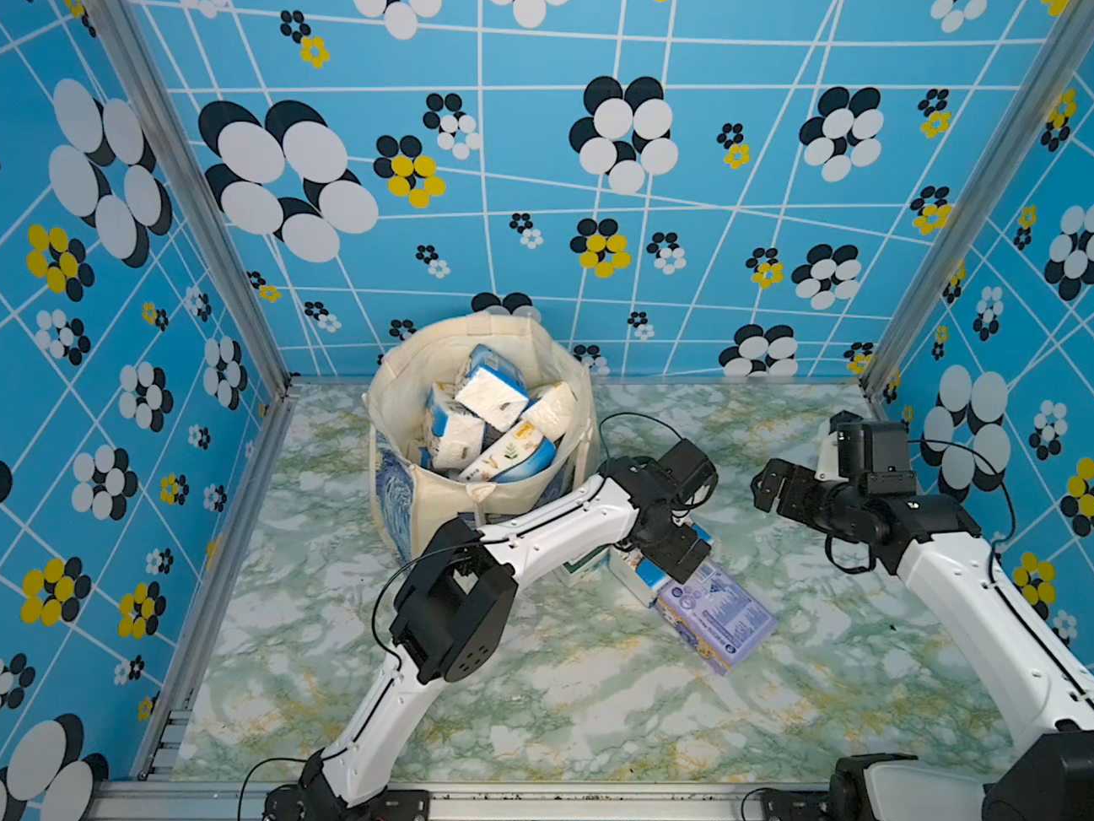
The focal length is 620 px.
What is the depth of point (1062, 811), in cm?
39.3
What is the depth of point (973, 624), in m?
0.489
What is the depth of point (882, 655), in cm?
88.5
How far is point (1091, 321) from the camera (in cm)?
78.7
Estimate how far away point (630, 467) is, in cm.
69.5
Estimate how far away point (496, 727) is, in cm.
82.7
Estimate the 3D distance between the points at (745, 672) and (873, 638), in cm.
20.3
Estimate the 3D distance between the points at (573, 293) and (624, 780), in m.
0.770
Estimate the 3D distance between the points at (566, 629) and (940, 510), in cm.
52.1
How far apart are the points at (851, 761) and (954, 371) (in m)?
0.688
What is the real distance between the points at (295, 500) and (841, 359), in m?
1.058
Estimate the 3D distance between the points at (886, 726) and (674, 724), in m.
0.282
